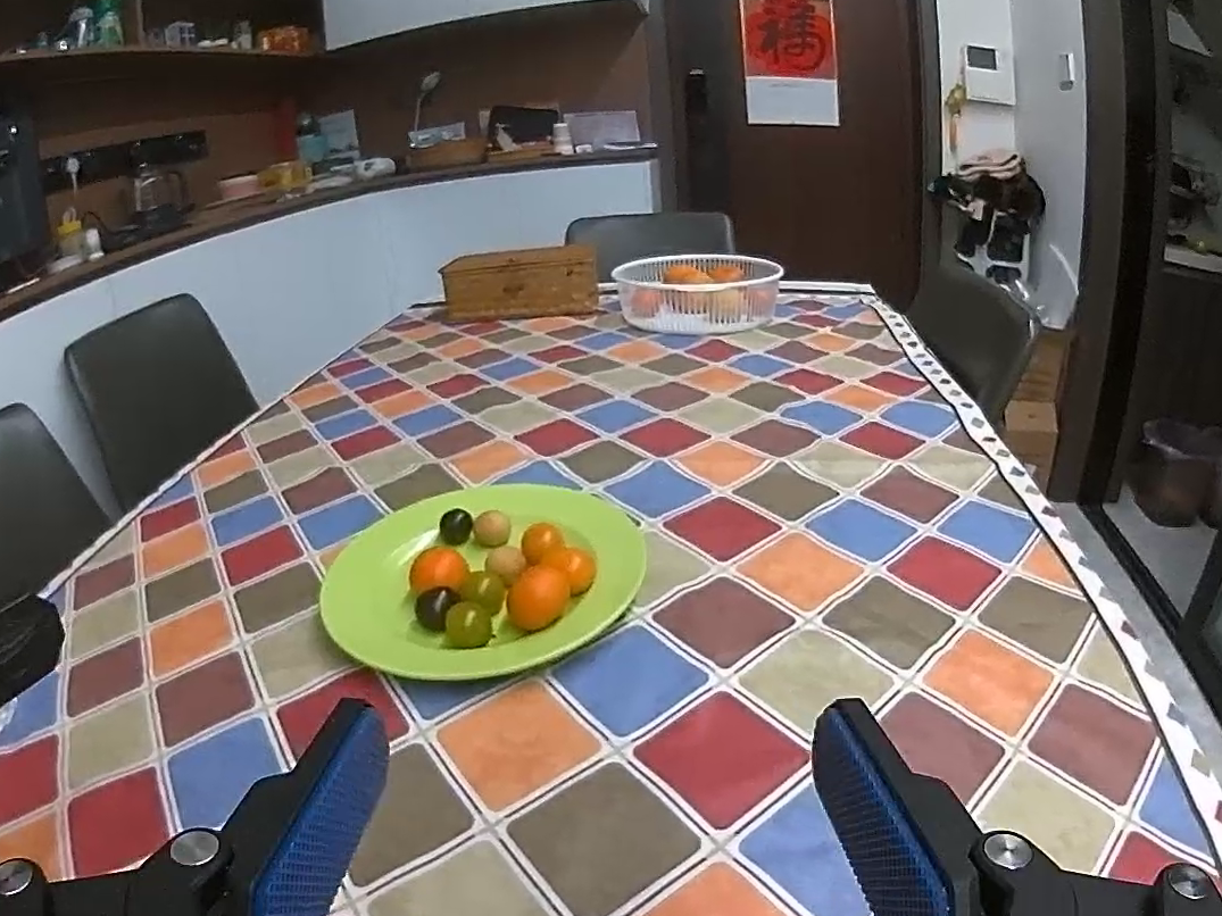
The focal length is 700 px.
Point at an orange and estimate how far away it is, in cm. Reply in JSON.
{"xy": [542, 590], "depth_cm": 40.0}
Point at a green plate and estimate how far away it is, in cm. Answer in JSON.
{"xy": [365, 605], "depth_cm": 44.1}
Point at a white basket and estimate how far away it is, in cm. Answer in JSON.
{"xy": [745, 302], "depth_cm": 94.6}
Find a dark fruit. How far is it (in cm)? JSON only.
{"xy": [434, 600], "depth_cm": 41.6}
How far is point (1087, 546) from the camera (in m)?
1.653
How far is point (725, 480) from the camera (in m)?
0.578
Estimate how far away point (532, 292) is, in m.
1.093
